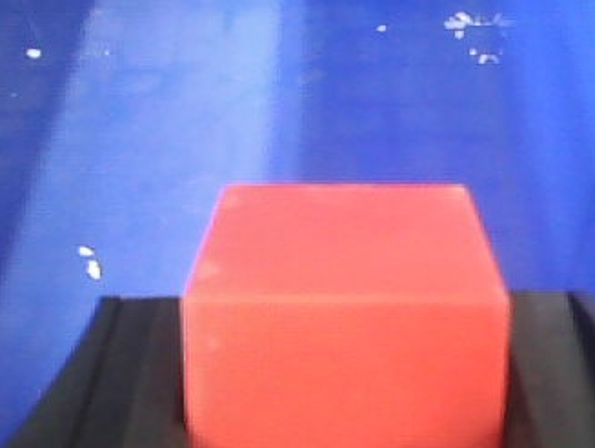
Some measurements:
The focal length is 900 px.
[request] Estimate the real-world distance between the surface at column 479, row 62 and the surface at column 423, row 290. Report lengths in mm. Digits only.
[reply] 422
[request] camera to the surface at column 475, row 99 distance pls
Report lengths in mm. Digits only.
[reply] 480
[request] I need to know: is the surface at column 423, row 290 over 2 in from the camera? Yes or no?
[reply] yes
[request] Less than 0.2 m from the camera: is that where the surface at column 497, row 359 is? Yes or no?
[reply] yes
